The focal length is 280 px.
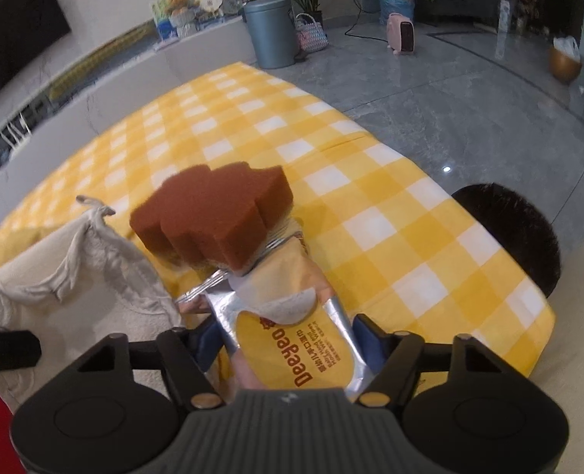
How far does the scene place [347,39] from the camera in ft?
4.617

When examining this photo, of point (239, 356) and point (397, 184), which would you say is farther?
point (397, 184)

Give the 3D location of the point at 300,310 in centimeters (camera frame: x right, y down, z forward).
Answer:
(0.3, 2.9, 11.0)

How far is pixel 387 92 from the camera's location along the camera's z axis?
95.7 centimetres

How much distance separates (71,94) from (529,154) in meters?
2.119

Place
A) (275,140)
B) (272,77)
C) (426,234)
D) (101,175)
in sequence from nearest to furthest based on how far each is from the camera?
1. (426,234)
2. (275,140)
3. (101,175)
4. (272,77)

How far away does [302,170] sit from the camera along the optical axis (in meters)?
0.216

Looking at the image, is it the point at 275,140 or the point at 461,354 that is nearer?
the point at 461,354

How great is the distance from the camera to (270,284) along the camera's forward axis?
0.114 metres

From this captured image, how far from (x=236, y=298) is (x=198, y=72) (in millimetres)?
1494

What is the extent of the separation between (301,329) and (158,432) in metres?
0.070

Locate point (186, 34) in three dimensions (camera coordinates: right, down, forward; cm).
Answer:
(-53.6, -104.2, 112.0)

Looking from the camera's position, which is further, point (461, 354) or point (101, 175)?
point (101, 175)

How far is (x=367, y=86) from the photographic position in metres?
1.005

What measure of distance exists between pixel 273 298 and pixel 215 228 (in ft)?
0.126

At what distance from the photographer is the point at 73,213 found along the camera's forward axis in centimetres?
25.3

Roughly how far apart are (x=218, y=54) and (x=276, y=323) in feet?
4.997

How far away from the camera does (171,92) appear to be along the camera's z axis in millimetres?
385

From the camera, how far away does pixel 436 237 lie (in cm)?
16.5

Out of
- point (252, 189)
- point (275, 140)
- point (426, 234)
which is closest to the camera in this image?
point (252, 189)

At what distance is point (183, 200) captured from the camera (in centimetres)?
15.6

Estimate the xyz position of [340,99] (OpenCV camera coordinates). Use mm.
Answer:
(178, -508, 966)

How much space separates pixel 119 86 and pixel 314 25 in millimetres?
1042
